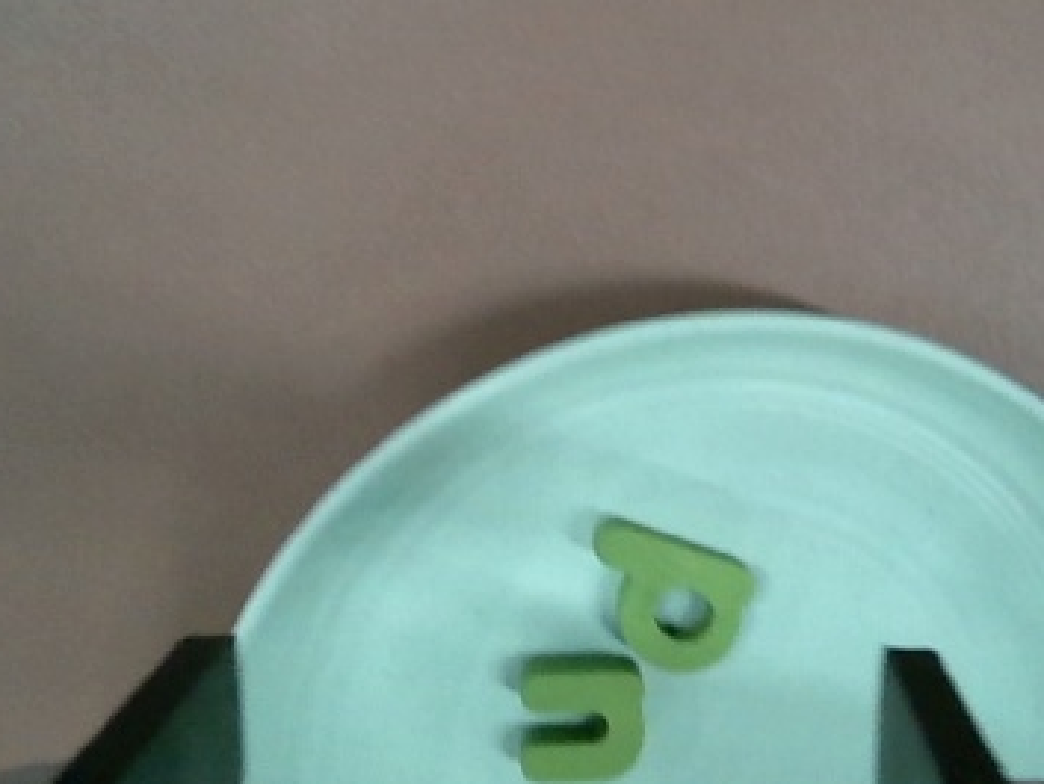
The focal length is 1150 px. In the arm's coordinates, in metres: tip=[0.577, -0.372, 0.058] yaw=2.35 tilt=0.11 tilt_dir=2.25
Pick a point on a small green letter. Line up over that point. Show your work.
Small green letter: pixel (666, 569)
Going straight down, the gripper lands at: (546, 565)
Error right in the picture ≈ 0.023 m
Error up in the picture ≈ -0.001 m
Picture right, in the arm's axes = (cos(yaw), sin(yaw)) = (cos(2.35), sin(2.35)) = (-0.703, 0.711)
Picture up, in the arm's axes = (-sin(yaw), cos(yaw)) = (-0.711, -0.703)
Move = error right · picture right + error up · picture up = 0.023 · (-0.703, 0.711) + (-0.001) · (-0.711, -0.703) = (-0.015, 0.017) m
Goal = tip + move = (0.577, -0.372) + (-0.015, 0.017) = (0.562, -0.355) m
Distance to move = √((-0.015)² + 0.017²) = 0.023 m
Lined up before moving (within 0.02 m)? 0.023 ≥ 0.02, so no
